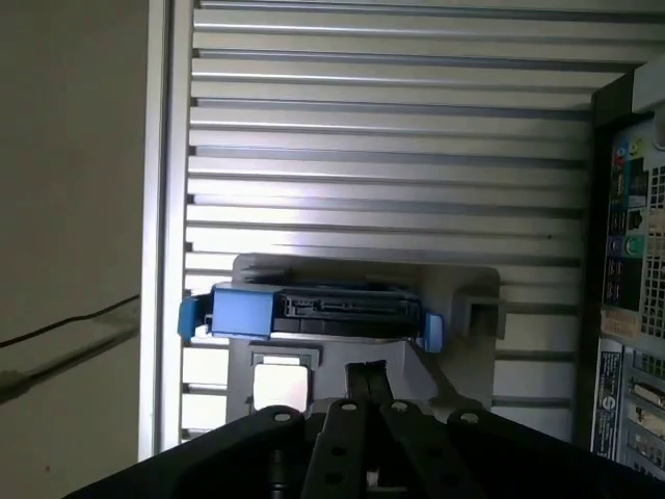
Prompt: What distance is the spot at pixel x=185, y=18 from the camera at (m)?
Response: approx. 0.333m

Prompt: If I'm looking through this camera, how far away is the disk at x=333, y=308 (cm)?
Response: approx. 18.4cm

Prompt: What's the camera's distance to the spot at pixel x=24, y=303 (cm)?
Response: approx. 117.4cm

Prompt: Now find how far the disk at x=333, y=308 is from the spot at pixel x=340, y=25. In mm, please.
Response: approx. 255mm

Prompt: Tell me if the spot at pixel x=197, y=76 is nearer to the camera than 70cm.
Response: yes

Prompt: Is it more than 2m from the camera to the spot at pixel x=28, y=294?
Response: no

